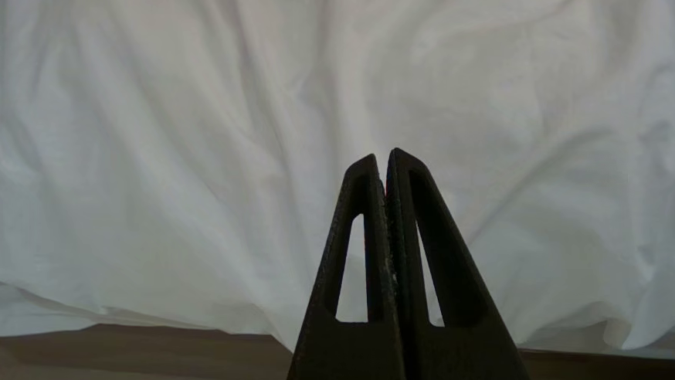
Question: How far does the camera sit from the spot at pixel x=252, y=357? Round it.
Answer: Maybe 77 cm.

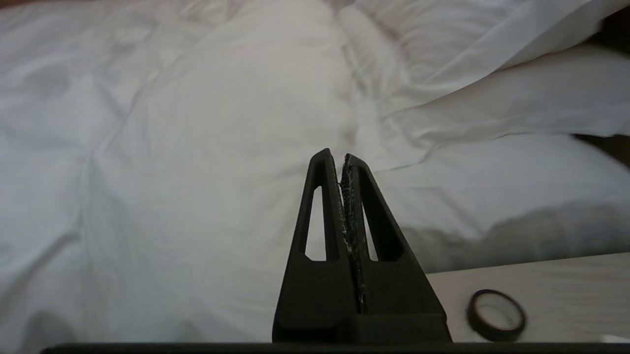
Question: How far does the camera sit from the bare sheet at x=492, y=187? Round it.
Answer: Maybe 44 cm.

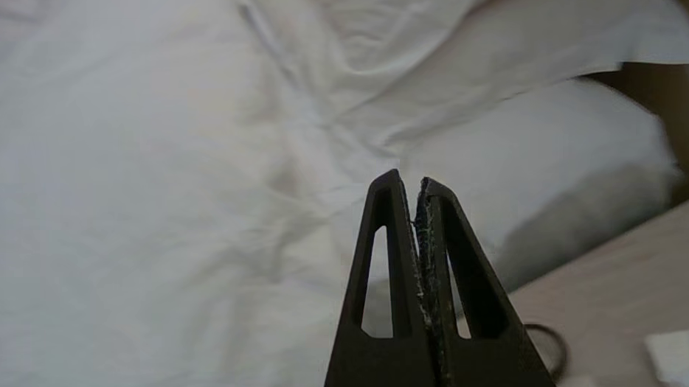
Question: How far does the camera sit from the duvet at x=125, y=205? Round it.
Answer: Maybe 40 cm.

